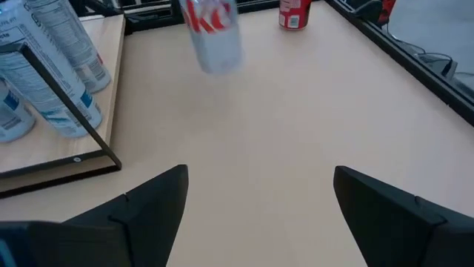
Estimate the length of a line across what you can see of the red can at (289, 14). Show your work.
Real size ≈ 6.1 cm
Endpoints: (279, 14), (308, 14)
Size in the image = 308 − 279 = 29 px
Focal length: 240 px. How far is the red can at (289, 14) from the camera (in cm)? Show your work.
Depth = focal length × real size / size in the image = 240 × 6.1 / 29 = 50.5 cm
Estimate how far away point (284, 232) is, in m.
0.252
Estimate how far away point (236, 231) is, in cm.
25.7
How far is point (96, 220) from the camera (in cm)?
5.8
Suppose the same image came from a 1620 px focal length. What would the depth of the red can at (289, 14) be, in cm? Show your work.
Depth = focal length × real size / size in the image = 1620 × 6.1 / 29 = 340.8 cm
